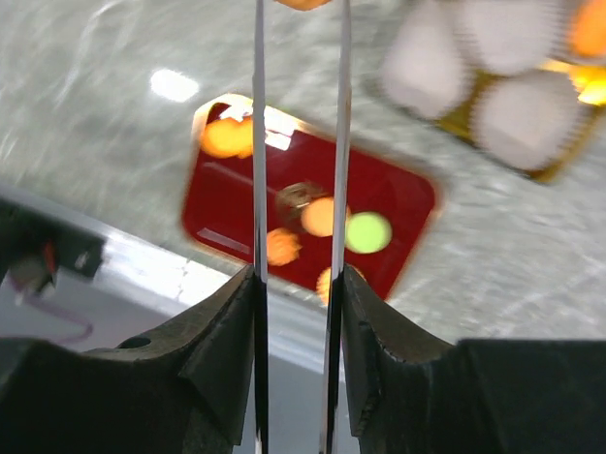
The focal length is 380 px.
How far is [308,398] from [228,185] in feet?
1.028

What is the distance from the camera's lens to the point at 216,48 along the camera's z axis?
34.4 cm

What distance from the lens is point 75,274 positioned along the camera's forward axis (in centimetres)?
48.8

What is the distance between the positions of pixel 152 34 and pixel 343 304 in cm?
33.5

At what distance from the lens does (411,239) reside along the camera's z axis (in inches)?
15.12

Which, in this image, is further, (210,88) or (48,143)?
(48,143)

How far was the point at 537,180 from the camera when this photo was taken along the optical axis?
11.79 inches

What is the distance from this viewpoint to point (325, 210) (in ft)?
1.257

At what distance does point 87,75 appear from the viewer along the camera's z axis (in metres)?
0.376

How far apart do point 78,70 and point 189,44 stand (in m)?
0.122

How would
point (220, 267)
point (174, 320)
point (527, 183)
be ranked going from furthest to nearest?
point (220, 267) → point (527, 183) → point (174, 320)

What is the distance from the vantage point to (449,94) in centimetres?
30.9

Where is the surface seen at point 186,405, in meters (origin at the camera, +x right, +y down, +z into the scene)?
(-0.020, 0.031, 0.066)

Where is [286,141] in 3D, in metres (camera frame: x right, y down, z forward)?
(-0.016, -0.082, 0.366)

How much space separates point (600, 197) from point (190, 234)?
0.407m

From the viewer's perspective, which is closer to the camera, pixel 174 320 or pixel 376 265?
pixel 174 320

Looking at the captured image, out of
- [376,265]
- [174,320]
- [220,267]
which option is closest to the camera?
[174,320]

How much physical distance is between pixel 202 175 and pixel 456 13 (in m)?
0.268

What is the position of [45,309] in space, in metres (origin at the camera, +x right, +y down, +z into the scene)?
(-0.359, 0.115, 0.535)

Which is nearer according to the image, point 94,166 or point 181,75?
point 181,75

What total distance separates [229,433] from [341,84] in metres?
0.299

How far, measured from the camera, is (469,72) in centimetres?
29.1

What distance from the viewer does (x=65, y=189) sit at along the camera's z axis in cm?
44.0
